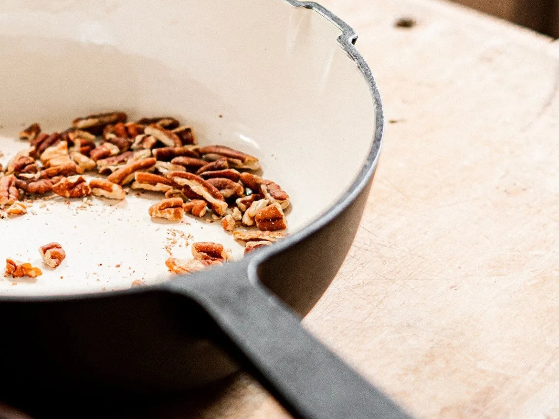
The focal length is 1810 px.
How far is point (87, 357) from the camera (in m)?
0.564
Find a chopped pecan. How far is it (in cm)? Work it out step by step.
Pixel: (201, 189)
Endpoints: (174, 171), (226, 208)
Apparent size = sqrt((226 - 174)**2 + (208 - 171)**2) = 64 px
True size ~ 2.5 cm
Distance from the camera = focal length * true size / apparent size = 1810 * 2.5 / 64 = 70.7 cm
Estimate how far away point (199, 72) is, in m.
0.759
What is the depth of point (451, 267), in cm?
69.1
